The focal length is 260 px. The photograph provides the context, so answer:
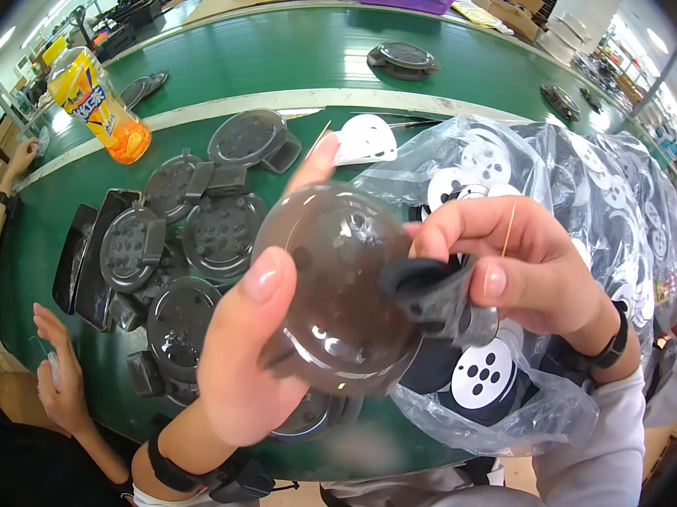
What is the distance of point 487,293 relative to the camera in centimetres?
7.7

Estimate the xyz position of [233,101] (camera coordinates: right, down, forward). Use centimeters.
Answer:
(-14.0, -20.2, 28.4)

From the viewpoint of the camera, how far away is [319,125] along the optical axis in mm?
272

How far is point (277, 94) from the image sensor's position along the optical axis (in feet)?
0.944

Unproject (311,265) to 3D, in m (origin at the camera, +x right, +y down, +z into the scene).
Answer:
(-0.010, 0.004, 0.096)

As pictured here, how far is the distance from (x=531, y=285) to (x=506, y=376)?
0.152 meters

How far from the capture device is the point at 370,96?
0.288m

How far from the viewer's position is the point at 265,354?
0.078m

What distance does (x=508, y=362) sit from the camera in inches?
6.87

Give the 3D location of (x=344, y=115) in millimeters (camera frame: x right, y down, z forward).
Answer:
(7, -161, 275)

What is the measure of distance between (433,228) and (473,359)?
13.6 cm

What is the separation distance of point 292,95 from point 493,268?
0.315 meters

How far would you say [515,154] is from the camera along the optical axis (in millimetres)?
239

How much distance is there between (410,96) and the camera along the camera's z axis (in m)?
0.290

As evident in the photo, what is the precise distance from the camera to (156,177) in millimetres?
244
